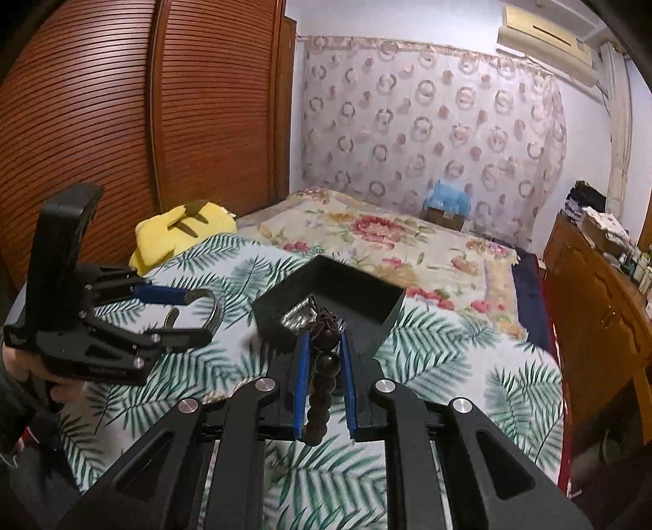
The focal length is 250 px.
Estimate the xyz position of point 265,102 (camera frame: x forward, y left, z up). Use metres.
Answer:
(1.080, 0.319, 0.916)

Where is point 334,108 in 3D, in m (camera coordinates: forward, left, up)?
(1.844, -0.082, 1.457)

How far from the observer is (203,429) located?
0.208ft

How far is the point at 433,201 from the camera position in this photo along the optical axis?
1.834m

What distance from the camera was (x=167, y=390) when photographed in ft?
0.710

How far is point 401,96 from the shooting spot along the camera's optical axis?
5.126ft

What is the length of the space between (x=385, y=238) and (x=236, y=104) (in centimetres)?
96.8

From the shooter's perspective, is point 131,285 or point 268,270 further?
point 268,270

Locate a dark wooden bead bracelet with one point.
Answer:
(324,379)

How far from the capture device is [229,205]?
1.156 meters

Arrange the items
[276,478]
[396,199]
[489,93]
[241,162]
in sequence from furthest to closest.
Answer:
[396,199]
[489,93]
[241,162]
[276,478]

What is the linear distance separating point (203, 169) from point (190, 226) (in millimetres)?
395

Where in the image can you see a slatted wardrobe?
(102, 122)

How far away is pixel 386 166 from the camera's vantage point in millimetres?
1941

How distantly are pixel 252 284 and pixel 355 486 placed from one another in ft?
1.002

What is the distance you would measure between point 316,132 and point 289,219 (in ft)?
4.448

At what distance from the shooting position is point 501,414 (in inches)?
7.88

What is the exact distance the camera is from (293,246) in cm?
102.0

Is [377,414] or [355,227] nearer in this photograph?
[377,414]
